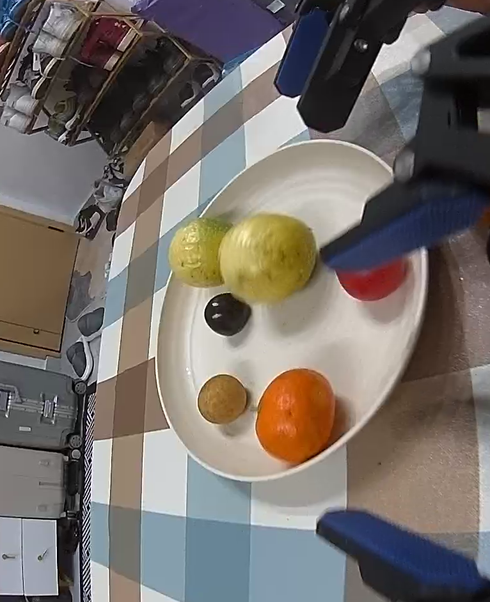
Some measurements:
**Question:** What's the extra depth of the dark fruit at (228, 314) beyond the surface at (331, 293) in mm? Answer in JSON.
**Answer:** {"result_mm": 34}

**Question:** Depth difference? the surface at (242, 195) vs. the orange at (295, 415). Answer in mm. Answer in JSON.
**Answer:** {"result_mm": 121}

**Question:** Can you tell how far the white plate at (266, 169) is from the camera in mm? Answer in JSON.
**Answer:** {"result_mm": 268}

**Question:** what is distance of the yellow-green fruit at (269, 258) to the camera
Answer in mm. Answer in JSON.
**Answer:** {"result_mm": 212}

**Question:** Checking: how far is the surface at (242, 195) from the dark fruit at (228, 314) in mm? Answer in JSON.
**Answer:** {"result_mm": 95}

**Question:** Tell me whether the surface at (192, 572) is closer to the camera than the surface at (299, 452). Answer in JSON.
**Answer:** {"result": false}

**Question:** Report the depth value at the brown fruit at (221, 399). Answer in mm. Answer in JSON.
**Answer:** {"result_mm": 225}

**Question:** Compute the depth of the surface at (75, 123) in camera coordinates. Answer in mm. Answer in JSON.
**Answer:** {"result_mm": 1627}

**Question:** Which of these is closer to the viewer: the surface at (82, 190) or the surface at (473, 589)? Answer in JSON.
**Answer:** {"result": "surface at (473, 589)"}

